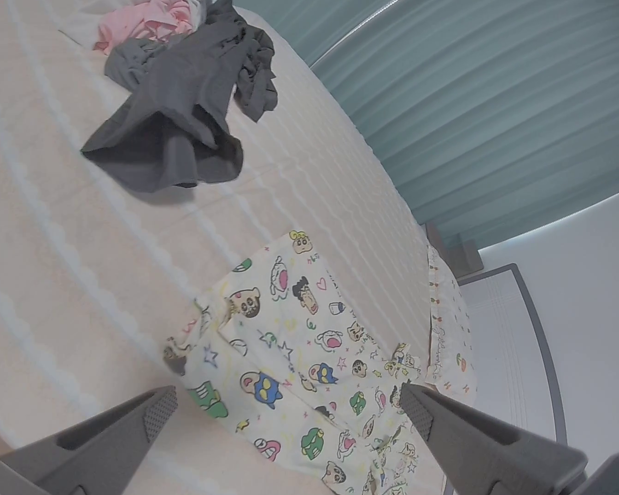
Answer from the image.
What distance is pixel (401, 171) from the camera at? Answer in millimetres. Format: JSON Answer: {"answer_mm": 1522}
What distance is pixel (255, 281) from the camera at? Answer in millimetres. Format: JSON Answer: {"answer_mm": 318}
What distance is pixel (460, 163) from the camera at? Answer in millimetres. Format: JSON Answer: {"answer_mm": 1361}
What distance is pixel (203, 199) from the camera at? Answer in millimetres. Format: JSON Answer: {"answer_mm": 308}
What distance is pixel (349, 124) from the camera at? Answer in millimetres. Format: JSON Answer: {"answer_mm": 1108}
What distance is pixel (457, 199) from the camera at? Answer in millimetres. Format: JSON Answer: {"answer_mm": 1497}
